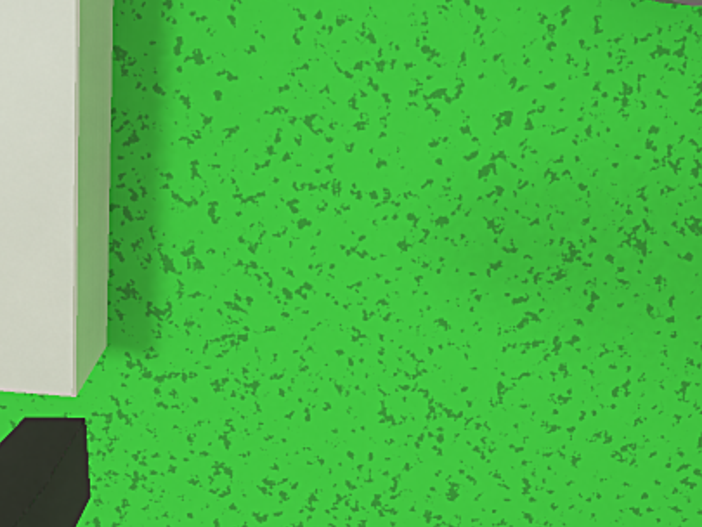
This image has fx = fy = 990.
Prompt: how far away is the surface at (148, 177) from the surface at (624, 146)
A: 8.5 cm
B: 14.2 cm
C: 3.0 cm
D: 5.0 cm
Response: B: 14.2 cm

Prompt: What's the camera depth reading for the surface at (527, 141)?
A: 16.1 cm
B: 29.3 cm
Response: B: 29.3 cm

Prompt: the depth at the surface at (195, 300)?
A: 15.3 cm
B: 30.5 cm
Response: B: 30.5 cm

Prompt: What distance separates the surface at (377, 354) from the camera?
A: 31.1 cm
B: 19.1 cm
Response: A: 31.1 cm

Prompt: From this vantage point, how far off is the surface at (472, 175)?
A: 45.8 cm
B: 29.6 cm
Response: B: 29.6 cm

Prompt: How far off is the surface at (624, 146) from whoever took this picture?
A: 15.1 cm
B: 7.7 cm
C: 29.4 cm
D: 4.0 cm
Response: C: 29.4 cm

Prompt: Work out how far the surface at (148, 177) is from the camera's viewpoint.
A: 16.7 cm
B: 29.4 cm
Response: B: 29.4 cm

Prompt: Using depth, how far is the surface at (377, 354) from the surface at (491, 198)?
A: 3.3 cm
B: 11.1 cm
C: 20.2 cm
D: 6.1 cm
Response: D: 6.1 cm

